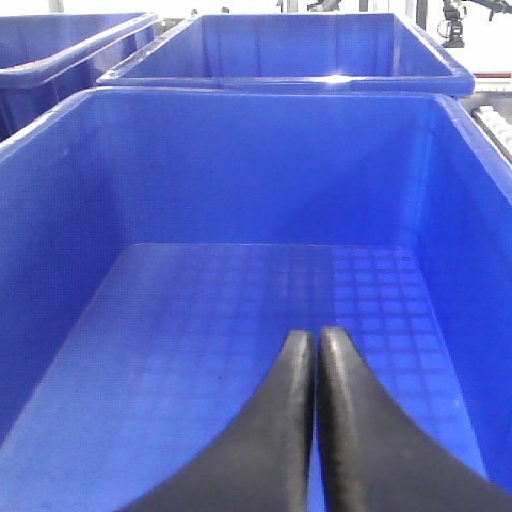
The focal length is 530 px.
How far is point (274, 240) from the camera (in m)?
0.54
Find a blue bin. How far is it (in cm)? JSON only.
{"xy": [269, 52], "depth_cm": 90.9}
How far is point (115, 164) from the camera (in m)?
0.49
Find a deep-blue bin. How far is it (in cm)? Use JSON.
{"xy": [32, 43], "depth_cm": 88.1}
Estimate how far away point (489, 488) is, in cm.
6.2
